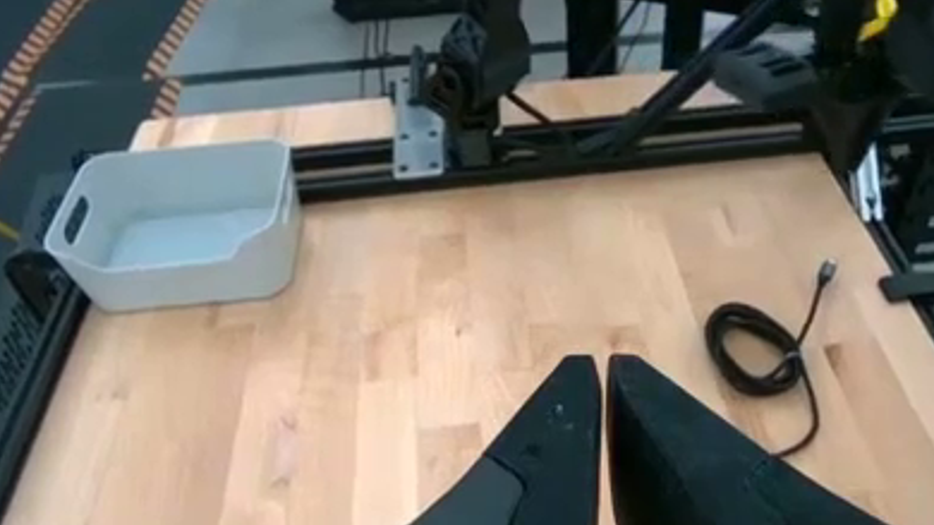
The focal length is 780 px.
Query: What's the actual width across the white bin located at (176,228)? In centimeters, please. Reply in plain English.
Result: The white bin located at (176,228) measures 20.6 cm across.
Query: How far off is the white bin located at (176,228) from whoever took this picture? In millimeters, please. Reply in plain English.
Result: Looking through the camera, the white bin located at (176,228) is about 745 mm away.
